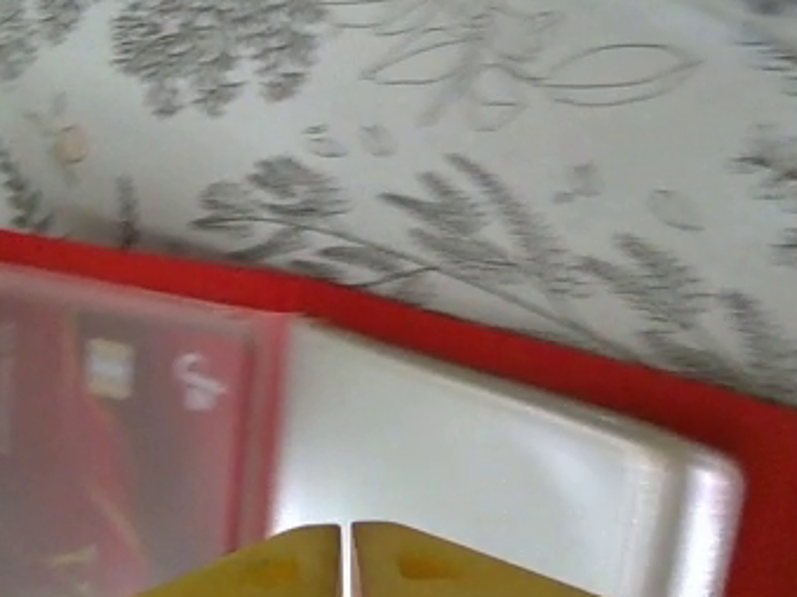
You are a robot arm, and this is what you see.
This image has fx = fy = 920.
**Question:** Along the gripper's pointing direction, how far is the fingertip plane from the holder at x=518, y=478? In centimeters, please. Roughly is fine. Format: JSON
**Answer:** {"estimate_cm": 4}

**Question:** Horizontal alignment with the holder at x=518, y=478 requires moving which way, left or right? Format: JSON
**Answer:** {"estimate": "right"}

